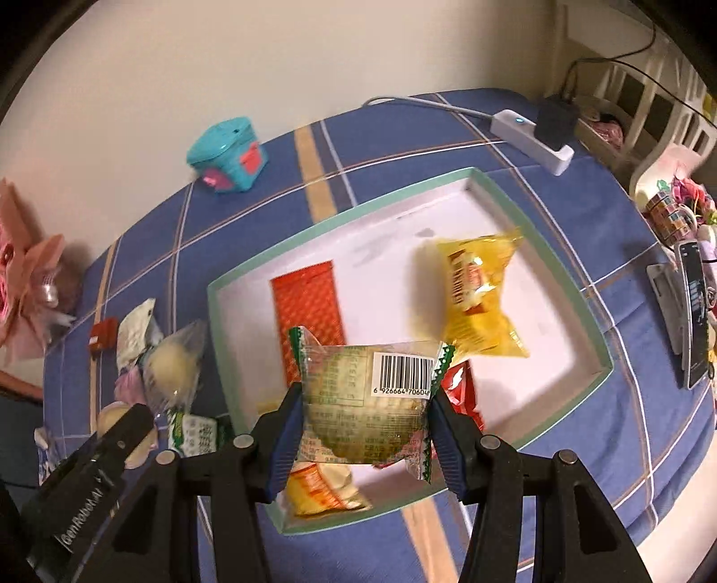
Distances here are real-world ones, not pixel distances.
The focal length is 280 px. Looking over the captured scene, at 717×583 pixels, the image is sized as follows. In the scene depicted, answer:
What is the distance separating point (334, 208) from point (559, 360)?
0.856ft

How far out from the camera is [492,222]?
241 millimetres

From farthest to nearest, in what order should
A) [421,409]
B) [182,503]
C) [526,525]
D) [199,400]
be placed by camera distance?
[199,400] → [526,525] → [421,409] → [182,503]

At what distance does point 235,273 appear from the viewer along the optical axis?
0.786 ft

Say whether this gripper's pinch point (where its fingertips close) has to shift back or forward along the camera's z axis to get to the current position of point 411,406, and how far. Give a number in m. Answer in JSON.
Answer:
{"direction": "back", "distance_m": 0.025}

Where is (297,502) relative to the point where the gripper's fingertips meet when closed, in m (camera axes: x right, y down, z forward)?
(-0.045, 0.089, 0.022)

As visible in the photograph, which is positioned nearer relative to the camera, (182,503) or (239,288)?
(182,503)

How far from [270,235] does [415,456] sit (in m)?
0.259

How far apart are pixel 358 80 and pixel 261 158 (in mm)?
196

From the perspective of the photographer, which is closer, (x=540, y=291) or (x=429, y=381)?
(x=429, y=381)

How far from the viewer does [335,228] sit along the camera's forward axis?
24.7 cm

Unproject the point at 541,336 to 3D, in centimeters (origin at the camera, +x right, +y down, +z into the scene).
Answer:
(14.9, 1.8, 19.7)

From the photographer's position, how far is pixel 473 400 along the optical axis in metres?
0.154

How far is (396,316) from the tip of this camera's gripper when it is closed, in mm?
105

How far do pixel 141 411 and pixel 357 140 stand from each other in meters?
0.374

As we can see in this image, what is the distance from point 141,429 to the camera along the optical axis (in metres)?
0.113

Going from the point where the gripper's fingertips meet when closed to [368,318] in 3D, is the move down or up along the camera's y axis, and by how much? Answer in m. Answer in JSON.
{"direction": "up", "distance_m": 0.034}

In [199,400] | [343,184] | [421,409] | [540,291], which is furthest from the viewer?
[343,184]

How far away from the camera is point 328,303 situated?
0.750 ft

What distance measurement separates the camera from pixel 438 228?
0.815 feet

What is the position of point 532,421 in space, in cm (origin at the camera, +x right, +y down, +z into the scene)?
(13.2, 8.3, 17.4)

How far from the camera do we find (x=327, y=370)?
0.112m

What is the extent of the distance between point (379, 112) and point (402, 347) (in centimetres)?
39.5

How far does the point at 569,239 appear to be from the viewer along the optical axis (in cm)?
22.2

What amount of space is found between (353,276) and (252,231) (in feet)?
0.460

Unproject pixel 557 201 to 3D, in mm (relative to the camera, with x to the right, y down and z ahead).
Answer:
(224, -131, 240)

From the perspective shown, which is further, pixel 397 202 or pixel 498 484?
pixel 397 202
